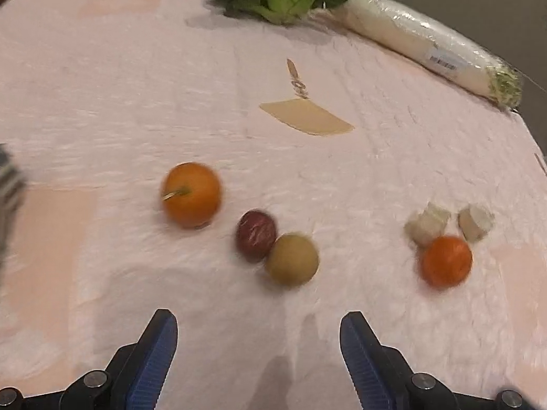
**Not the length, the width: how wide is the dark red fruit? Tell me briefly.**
About 2.2 centimeters.

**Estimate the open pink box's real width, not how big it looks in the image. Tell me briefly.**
I can't spot any open pink box.

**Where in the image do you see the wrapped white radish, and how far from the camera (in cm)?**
(424, 40), 30.5 centimeters

